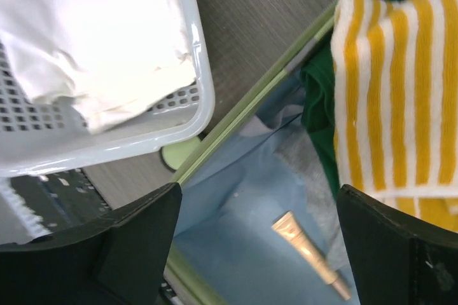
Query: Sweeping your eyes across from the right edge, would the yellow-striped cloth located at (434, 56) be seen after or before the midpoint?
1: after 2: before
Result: 2
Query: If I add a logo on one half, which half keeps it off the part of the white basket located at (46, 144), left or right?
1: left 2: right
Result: 2
